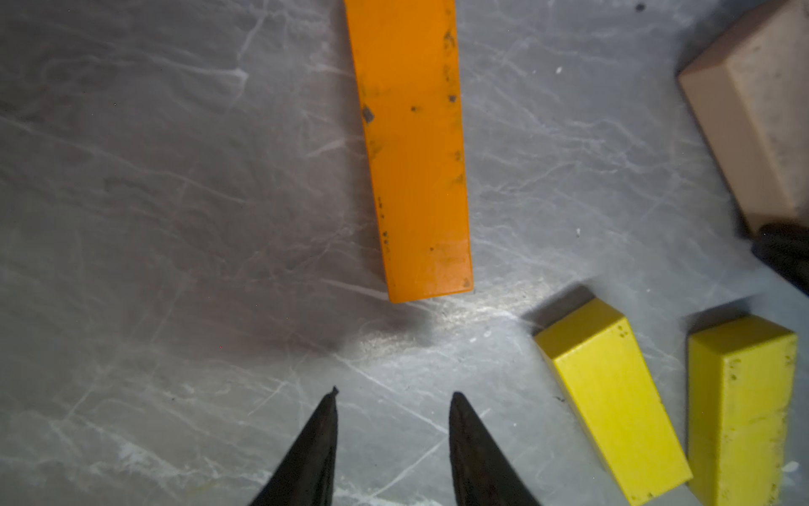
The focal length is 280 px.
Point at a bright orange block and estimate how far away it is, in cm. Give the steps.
Pixel: (403, 32)
Edge pixels: (367, 152), (462, 138)
Span in pixels = √((462 − 367)² + (152 − 138)²) = 96 px
Physical span ≈ 2.7 cm
Depth = focal length × physical span ÷ span in pixels = 280 × 2.7 ÷ 96 = 7.9 cm
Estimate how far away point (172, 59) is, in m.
0.084
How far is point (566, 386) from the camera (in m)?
0.107
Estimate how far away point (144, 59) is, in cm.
8.4
